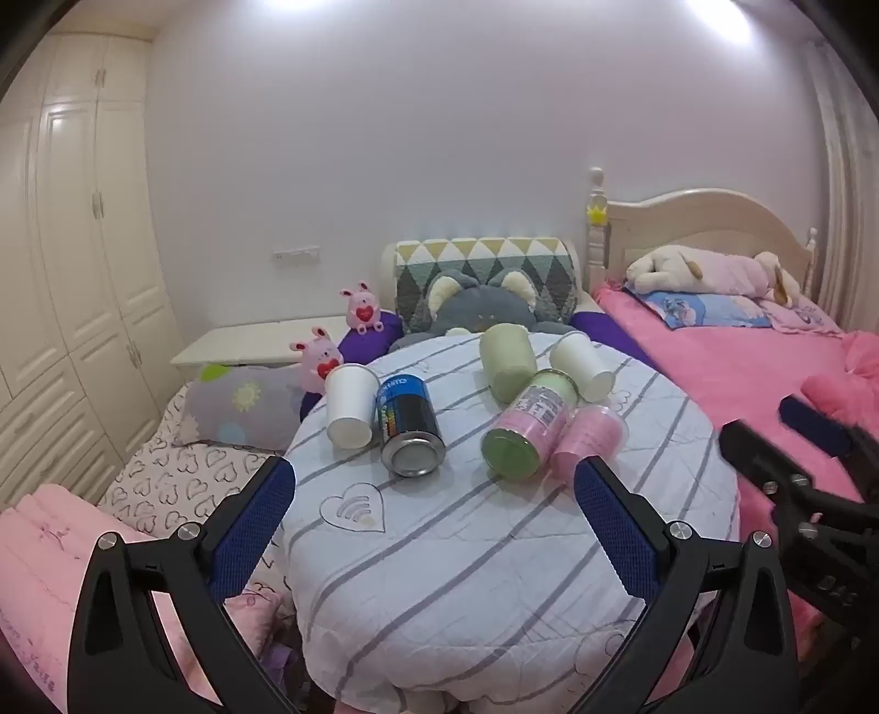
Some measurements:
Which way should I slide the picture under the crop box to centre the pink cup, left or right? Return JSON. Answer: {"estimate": "left"}
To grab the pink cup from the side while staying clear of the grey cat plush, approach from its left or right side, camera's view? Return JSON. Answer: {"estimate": "right"}
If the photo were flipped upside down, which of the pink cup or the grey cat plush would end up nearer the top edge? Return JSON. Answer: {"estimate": "the pink cup"}
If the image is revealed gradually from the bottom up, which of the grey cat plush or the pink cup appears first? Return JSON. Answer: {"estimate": "the pink cup"}
